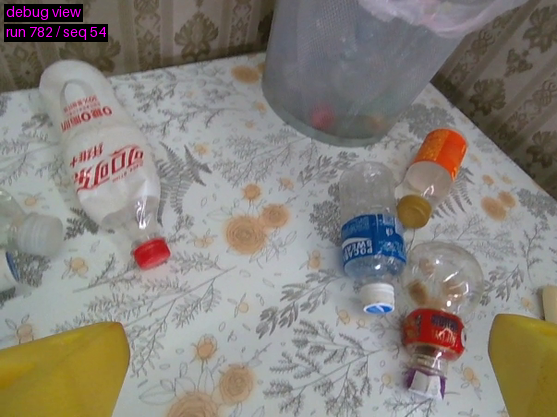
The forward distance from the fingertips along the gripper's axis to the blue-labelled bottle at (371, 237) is 23 cm.
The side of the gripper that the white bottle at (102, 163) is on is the left.
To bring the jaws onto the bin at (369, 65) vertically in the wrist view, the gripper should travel 4 cm up.
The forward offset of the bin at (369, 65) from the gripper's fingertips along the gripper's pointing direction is 34 cm.
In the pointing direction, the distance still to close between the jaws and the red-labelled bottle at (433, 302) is 21 cm.
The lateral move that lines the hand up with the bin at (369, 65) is 7 cm right.
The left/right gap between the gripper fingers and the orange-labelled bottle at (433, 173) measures 16 cm right.
